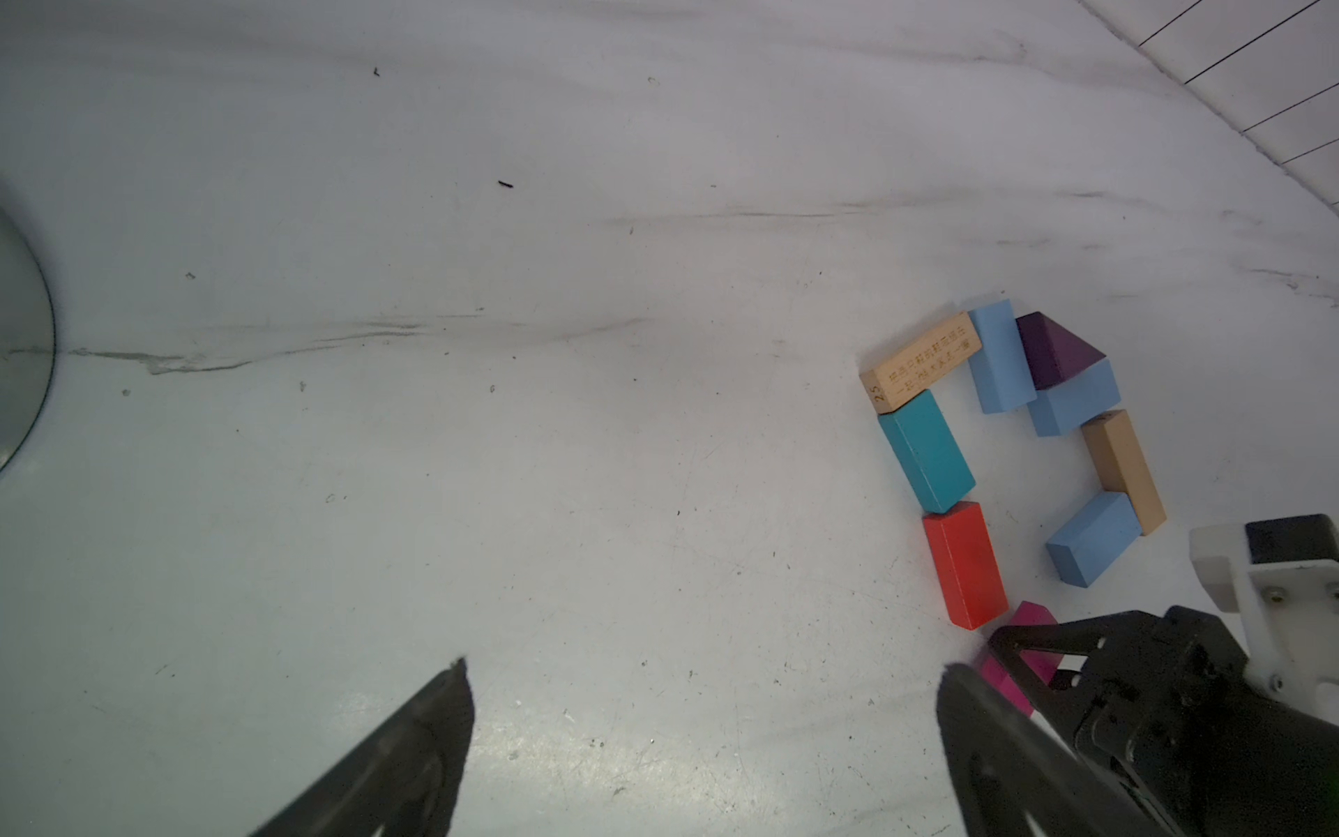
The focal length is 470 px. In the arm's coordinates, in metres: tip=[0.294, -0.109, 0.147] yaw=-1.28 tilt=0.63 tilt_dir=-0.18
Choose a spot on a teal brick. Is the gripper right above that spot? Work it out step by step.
Teal brick: at (918, 431)
Spot straight below the gripper: (594, 558)
Offset right in the image ≈ 0.173 m
Offset up in the image ≈ 0.057 m
Image right, in the arm's axes = (cos(yaw), sin(yaw)) = (cos(-1.28), sin(-1.28)) = (0.287, -0.958)
Image up, in the arm's axes = (-sin(yaw), cos(yaw)) = (0.958, 0.287)
Move = offset right × image right + offset up × image up = 0.173 × (0.287, -0.958) + 0.057 × (0.958, 0.287) = (0.104, -0.149) m
New position = tip + move = (0.294, -0.109) + (0.104, -0.149) = (0.398, -0.258) m
Distance to move = √(0.104² + (-0.149)²) = 0.182 m
Lined up (within 0.02 m)? 0.182 ≥ 0.02, so no
